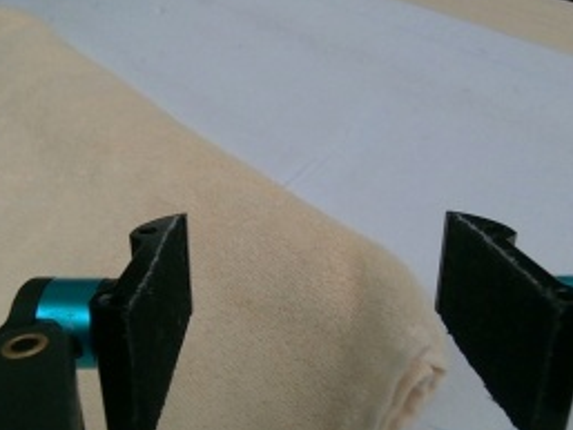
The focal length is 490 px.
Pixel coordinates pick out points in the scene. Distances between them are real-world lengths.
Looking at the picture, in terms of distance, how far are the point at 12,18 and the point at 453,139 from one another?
0.906 ft

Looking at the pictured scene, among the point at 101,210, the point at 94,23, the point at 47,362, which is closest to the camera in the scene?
the point at 47,362

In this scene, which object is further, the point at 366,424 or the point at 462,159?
the point at 462,159

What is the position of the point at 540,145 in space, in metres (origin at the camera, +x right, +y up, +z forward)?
(0.114, 0.031, 0.224)

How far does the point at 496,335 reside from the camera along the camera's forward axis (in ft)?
0.280

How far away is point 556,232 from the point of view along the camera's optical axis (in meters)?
0.195

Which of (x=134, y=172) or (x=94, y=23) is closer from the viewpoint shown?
(x=134, y=172)

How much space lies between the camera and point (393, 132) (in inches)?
9.46

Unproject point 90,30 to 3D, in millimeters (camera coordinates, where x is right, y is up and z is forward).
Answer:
(-139, 131, 340)

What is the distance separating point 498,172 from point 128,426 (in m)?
0.194

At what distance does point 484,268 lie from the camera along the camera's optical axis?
0.089m

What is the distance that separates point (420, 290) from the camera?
0.470 feet

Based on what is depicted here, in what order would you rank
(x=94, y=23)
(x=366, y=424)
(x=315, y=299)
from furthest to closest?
(x=94, y=23), (x=315, y=299), (x=366, y=424)

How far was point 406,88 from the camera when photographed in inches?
10.20

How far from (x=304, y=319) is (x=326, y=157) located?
10.4 centimetres

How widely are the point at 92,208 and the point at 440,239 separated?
0.142 m

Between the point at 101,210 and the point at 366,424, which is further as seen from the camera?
the point at 101,210

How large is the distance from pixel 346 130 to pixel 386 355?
5.48 inches

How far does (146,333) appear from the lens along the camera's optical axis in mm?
74

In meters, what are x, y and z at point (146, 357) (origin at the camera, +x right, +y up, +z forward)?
(-0.022, -0.022, 0.073)

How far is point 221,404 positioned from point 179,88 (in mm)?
199

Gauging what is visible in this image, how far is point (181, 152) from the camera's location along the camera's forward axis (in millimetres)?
204

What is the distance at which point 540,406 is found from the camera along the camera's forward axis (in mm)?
75
